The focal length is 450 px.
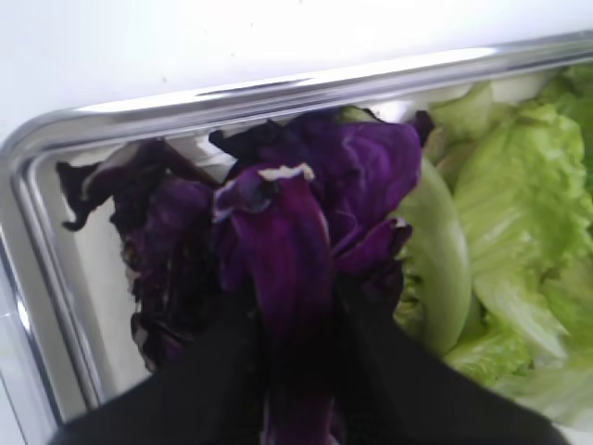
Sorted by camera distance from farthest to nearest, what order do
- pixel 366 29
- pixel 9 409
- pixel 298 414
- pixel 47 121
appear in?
pixel 9 409 → pixel 366 29 → pixel 47 121 → pixel 298 414

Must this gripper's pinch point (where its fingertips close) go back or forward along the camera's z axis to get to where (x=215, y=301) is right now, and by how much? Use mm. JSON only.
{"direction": "forward", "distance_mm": 25}

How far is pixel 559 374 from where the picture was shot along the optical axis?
14.8 centimetres

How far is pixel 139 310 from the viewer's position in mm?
146

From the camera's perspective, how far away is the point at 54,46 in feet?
0.495

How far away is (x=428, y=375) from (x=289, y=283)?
3.8 cm

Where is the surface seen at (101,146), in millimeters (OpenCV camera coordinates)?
(-53, -15, 123)

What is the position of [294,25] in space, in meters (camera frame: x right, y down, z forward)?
(-0.001, -0.059, 0.153)

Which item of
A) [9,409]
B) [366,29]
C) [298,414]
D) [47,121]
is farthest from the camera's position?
[9,409]

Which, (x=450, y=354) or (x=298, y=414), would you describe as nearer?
(x=298, y=414)

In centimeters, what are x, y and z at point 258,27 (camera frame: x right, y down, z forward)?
(-1.3, -5.8, 15.3)

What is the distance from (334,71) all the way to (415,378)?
11.3cm

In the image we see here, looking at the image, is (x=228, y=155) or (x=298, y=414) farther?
(x=228, y=155)

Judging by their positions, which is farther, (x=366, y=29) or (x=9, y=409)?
(x=9, y=409)

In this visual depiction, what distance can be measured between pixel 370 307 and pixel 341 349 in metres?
0.012

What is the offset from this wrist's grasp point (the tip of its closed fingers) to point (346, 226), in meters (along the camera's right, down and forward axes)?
(0.014, -0.020, 0.015)

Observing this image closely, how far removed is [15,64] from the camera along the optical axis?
5.95 inches

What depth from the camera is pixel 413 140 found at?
13.7cm

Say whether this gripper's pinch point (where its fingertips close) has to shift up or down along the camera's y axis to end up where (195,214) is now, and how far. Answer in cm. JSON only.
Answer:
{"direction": "up", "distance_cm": 2.4}

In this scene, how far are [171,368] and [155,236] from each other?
7.1cm

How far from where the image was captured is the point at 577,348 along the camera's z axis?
147 mm

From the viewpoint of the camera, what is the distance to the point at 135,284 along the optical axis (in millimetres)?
146

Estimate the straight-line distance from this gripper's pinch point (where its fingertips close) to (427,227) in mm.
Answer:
47

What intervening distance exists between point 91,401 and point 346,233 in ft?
0.391

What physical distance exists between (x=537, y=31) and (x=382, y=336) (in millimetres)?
129

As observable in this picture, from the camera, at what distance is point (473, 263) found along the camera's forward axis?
5.47 inches

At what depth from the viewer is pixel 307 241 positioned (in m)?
0.102
